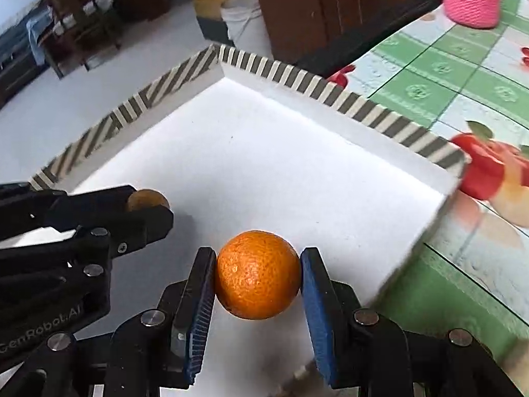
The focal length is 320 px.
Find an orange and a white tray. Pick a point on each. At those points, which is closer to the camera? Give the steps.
Orange: pixel (256, 265), depth ≈ 10.6 cm
White tray: pixel (245, 140), depth ≈ 22.7 cm
Depths: 10.6 < 22.7
Answer: orange
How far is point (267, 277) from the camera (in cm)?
10.5
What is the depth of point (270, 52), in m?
1.78
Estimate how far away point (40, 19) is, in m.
2.46
